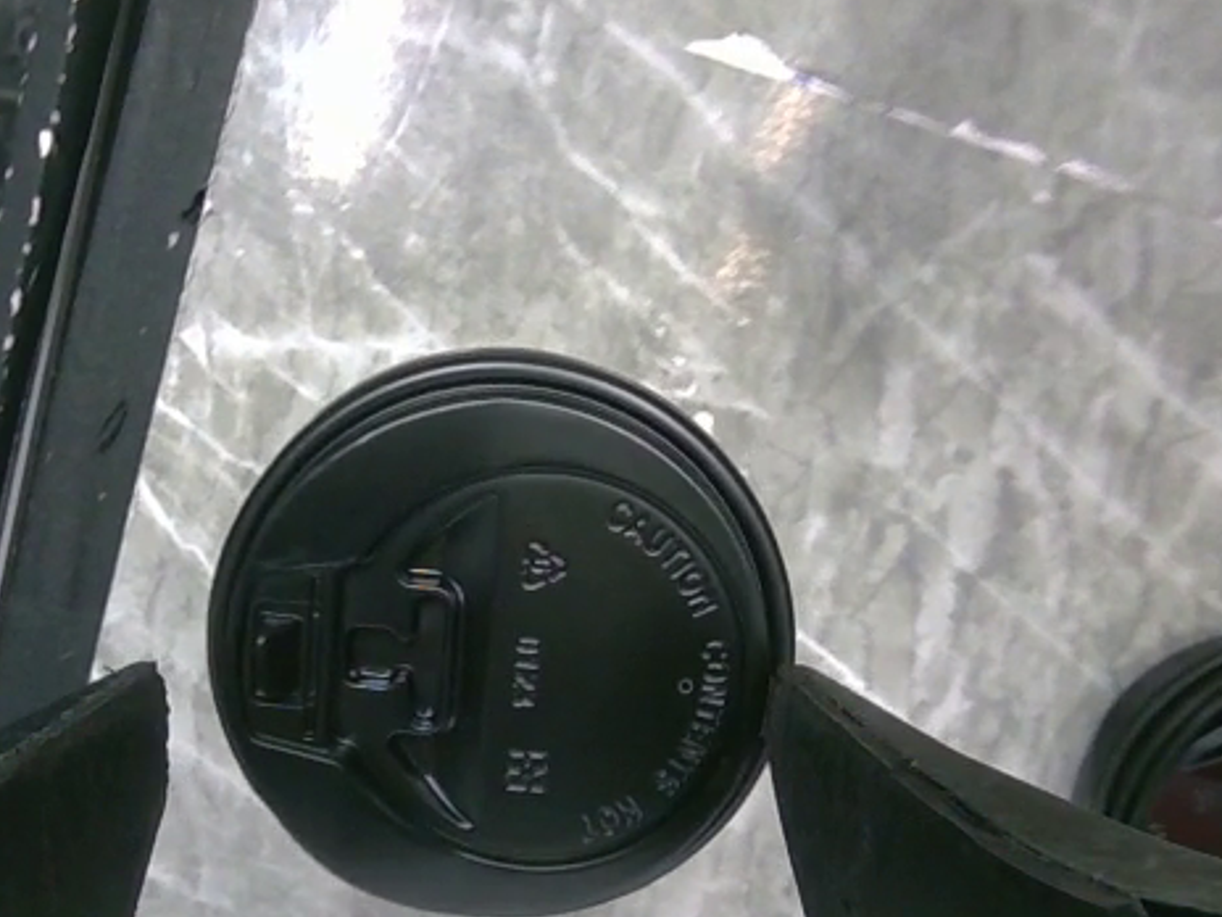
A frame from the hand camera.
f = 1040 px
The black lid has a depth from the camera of 14.5 cm.
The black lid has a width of 8.6 cm.
